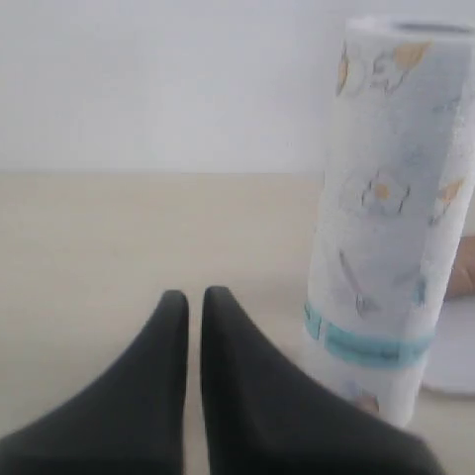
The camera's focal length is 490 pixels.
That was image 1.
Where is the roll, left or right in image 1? right
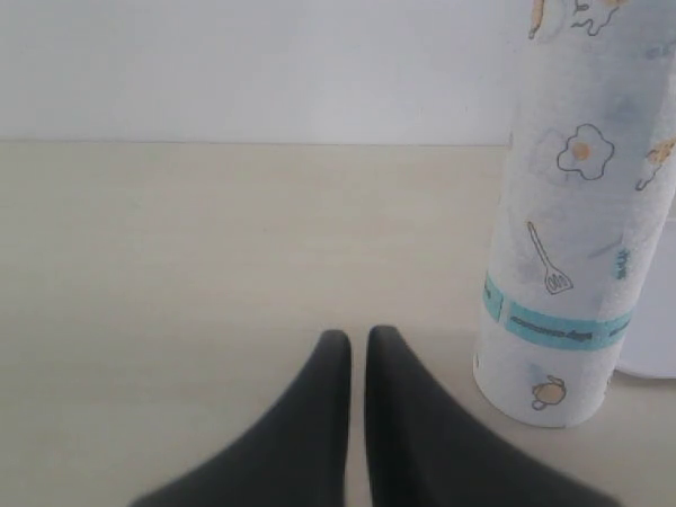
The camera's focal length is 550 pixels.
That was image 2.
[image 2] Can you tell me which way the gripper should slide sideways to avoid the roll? left
